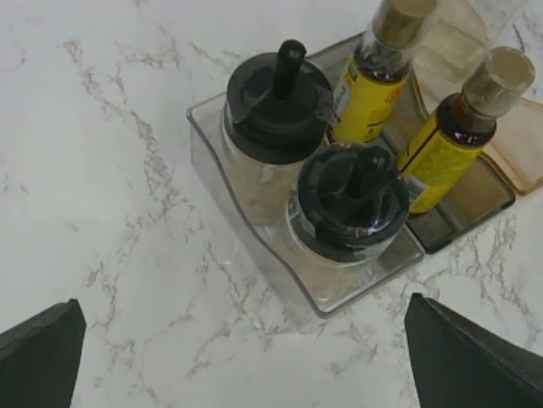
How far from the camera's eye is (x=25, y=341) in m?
0.111

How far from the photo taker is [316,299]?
1.065 feet

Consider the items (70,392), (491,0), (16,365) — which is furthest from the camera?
(491,0)

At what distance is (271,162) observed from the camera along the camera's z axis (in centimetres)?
32.9

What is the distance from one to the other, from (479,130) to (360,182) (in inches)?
3.55

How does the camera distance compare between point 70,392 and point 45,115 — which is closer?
point 70,392

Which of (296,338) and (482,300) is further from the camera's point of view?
(482,300)

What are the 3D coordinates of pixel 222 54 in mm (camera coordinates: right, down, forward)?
(-41, -122, 475)

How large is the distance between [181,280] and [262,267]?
0.057 meters

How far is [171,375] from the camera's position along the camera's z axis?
14.09 inches

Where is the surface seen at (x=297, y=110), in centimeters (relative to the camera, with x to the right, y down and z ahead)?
(1.4, -5.1, 31.9)

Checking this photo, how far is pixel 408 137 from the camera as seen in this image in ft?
1.472

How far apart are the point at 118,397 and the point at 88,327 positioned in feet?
0.163

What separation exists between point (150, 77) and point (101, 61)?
4.1 centimetres

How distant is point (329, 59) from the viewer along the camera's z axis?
41.1cm

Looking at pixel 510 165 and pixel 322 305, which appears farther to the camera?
pixel 510 165

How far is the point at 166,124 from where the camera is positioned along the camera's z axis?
437 millimetres

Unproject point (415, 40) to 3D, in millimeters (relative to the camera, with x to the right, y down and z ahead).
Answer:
(81, -92, 330)

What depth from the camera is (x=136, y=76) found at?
1.484 feet

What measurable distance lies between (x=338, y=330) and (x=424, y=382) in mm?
259

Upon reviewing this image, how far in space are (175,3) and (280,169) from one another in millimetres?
233

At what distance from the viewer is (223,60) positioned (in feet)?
1.549

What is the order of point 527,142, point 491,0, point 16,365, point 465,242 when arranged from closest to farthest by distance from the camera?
point 16,365 → point 491,0 → point 527,142 → point 465,242
